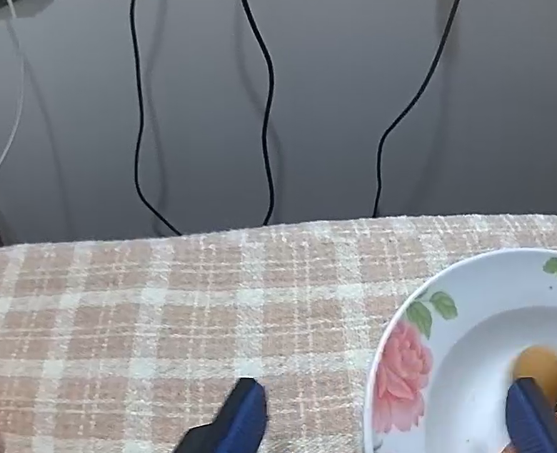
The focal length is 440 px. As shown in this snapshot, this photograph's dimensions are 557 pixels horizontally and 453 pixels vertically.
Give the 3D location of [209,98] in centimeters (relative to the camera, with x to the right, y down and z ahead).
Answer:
(-6.5, -11.3, 38.0)

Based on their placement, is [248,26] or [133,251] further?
[248,26]

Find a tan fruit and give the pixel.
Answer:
(538, 368)

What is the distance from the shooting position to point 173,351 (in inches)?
7.47

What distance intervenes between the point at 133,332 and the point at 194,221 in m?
0.28

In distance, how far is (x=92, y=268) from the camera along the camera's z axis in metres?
0.23

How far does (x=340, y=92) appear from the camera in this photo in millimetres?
381

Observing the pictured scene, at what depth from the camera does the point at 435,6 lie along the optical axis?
32.1cm

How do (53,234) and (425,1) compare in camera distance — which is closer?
(425,1)

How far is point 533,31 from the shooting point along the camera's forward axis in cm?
32.7

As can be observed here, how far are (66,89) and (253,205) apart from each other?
22.9 centimetres

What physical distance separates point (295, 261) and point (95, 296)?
4.21 inches

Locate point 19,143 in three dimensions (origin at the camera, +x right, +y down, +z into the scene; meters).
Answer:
(-0.269, -0.088, 0.388)

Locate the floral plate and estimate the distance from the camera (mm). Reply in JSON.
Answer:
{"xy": [403, 382], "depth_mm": 147}

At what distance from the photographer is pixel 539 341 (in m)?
0.17

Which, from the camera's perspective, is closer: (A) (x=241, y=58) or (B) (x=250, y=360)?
(B) (x=250, y=360)

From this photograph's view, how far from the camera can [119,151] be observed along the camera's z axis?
41.0cm

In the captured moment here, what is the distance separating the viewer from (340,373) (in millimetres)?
180

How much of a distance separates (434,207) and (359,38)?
0.22 meters
